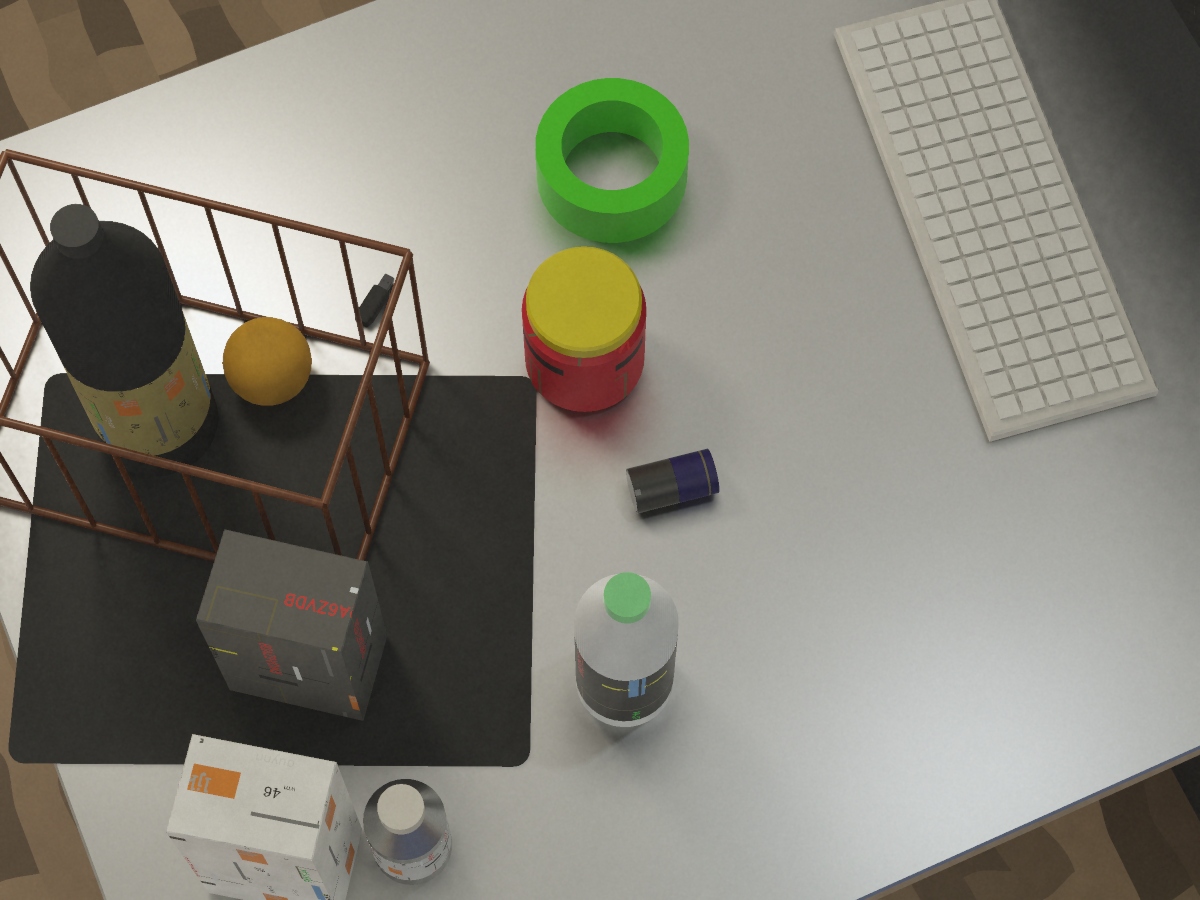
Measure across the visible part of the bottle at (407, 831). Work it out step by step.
Physical span ~ 5.3 cm
Edges: (368, 841), (447, 822)
Span in the image = sqrt((447 - 368)**2 + (841 - 822)**2) = 81 px
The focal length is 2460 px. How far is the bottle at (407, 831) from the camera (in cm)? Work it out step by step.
Distance from the camera = focal length * physical span / span in the image = 2460 * 5.3 / 81 = 161.0 cm
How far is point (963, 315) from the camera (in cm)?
181.8
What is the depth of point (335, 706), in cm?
169.8
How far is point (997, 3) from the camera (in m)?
1.922
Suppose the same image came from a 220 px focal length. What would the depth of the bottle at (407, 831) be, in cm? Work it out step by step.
Distance from the camera = focal length * physical span / span in the image = 220 * 5.3 / 81 = 14.4 cm
